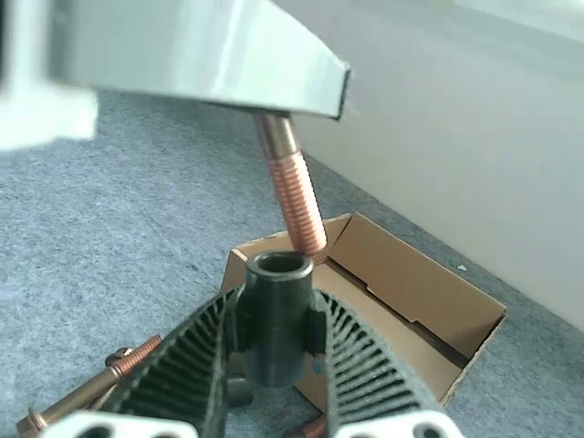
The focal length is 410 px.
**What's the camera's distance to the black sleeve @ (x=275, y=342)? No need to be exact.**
~0.11 metres.

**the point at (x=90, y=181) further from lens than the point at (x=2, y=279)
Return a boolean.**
True

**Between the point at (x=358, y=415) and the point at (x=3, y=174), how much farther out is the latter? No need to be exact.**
~0.29 metres.

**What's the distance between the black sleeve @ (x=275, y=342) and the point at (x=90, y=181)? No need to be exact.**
~0.36 metres.

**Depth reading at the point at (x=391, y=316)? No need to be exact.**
~0.35 metres.

